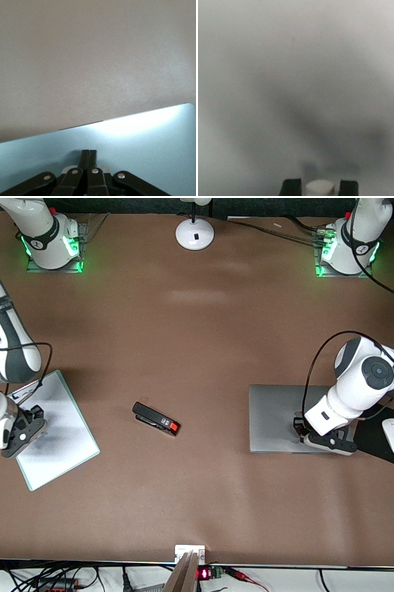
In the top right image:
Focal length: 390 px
(1) Need depth of the clipboard located at (326,24) from the camera. In millimetres, please. Use a full sentence.
Solution: In this image, the depth of the clipboard located at (326,24) is roughly 205 millimetres.
(2) How far is pixel (273,153) from me, looking through this camera (millimetres)? Use a full sentence.
Solution: The depth of pixel (273,153) is 221 millimetres.
(3) How far away does pixel (317,69) sit from the point where this was shot (millimetres)? Use a full sentence.
Solution: In camera coordinates, pixel (317,69) has a depth of 210 millimetres.
